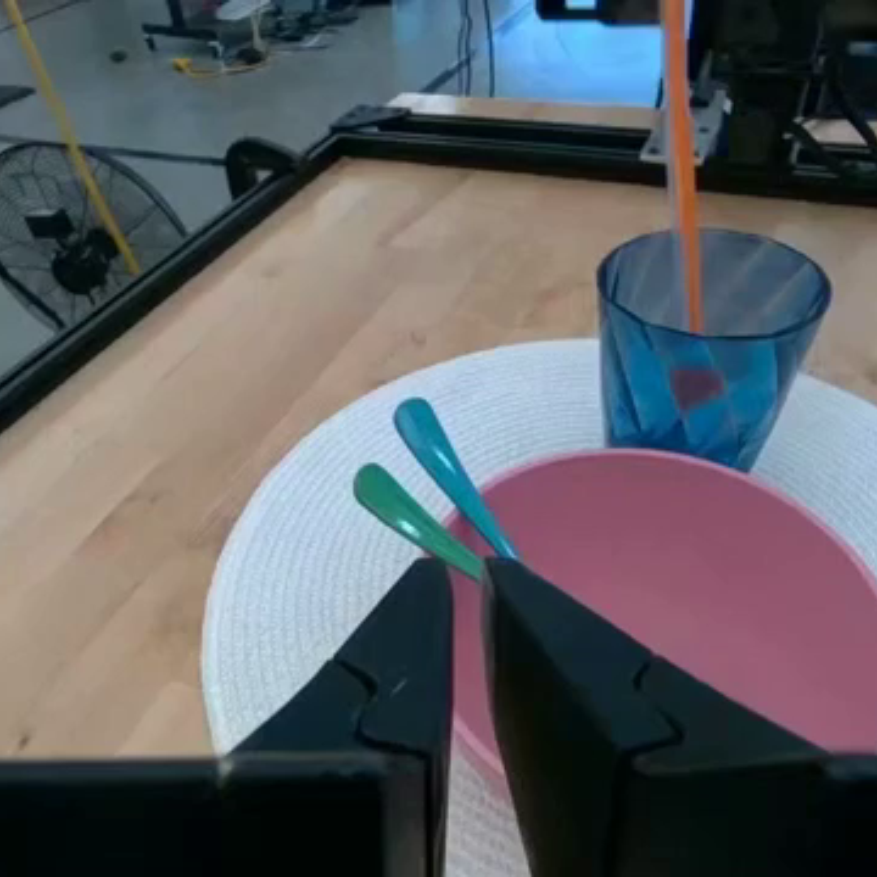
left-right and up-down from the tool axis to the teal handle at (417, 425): right by 0.1 cm / down by 3.5 cm
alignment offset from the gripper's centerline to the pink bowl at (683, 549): right by 10.3 cm / down by 8.3 cm
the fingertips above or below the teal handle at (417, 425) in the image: below
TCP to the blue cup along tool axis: 19.7 cm
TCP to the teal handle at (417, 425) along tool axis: 17.6 cm
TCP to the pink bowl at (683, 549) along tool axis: 17.2 cm
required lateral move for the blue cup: right
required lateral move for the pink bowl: right
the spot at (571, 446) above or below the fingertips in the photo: above
